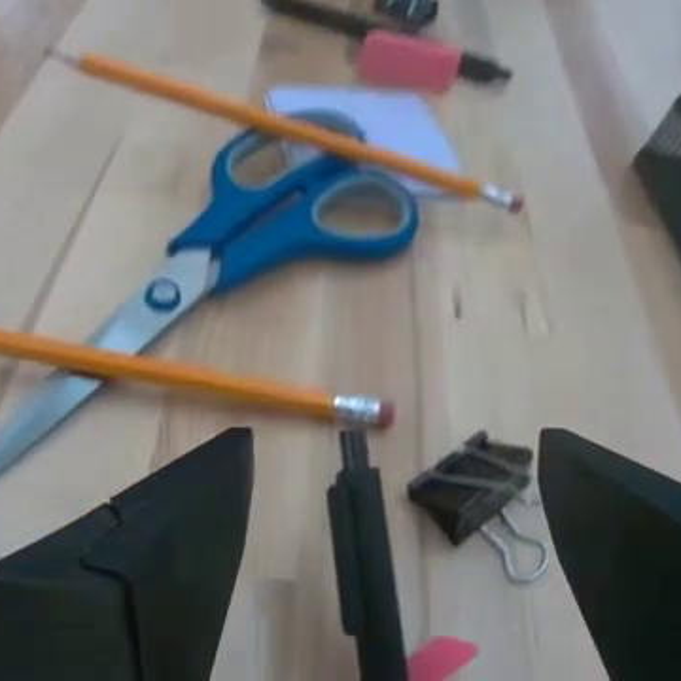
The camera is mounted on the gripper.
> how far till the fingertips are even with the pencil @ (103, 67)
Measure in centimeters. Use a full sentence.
Ignoring sideways offset, the pencil @ (103, 67) is ahead of the fingertips along the gripper's axis by 14.8 cm.
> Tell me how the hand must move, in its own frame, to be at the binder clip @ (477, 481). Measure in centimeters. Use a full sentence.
Using the gripper's own axes, the move from the fingertips to the binder clip @ (477, 481) is 2.8 cm to the right, 4.1 cm down and 5.2 cm forward.
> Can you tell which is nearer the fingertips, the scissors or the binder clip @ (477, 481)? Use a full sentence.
Out of the scissors and the binder clip @ (477, 481), the TCP is closer to the binder clip.
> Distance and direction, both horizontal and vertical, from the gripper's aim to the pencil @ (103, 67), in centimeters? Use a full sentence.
Pointing the fingers straight at the pencil @ (103, 67) calls for a shift of 9.7 cm to the left and 7.2 cm up.
